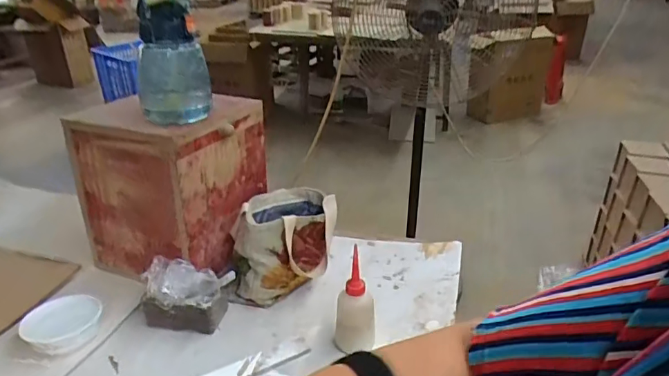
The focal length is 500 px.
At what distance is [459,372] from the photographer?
0.293m

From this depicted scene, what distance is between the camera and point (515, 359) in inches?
10.54

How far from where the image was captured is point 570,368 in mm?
239

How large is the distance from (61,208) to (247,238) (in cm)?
74.7

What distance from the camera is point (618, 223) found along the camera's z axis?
4.559ft

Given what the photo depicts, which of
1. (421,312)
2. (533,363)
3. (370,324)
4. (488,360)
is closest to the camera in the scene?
(533,363)

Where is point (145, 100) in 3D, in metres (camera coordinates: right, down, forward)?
(-0.309, -0.143, 0.815)

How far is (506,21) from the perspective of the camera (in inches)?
80.22

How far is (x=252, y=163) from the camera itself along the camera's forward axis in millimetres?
980

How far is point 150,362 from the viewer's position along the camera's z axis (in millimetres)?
752

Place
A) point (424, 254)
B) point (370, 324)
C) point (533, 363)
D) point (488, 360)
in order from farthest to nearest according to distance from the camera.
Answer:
point (424, 254) > point (370, 324) > point (488, 360) > point (533, 363)

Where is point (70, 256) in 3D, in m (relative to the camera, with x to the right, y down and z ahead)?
(-0.704, 0.181, 1.326)

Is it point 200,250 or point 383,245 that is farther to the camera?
point 383,245

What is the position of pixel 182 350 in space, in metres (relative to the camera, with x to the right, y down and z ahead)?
(-0.234, 0.249, 0.766)

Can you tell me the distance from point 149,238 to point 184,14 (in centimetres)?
38.4

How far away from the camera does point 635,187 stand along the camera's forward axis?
1359 mm

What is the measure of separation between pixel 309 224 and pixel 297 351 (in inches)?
10.58

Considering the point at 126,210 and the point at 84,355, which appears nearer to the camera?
the point at 84,355

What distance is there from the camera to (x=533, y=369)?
0.258 meters

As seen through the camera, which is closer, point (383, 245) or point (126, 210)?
point (126, 210)

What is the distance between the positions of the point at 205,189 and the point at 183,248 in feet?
0.352

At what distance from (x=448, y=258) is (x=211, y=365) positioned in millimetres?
484

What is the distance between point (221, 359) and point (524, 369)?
0.601 metres
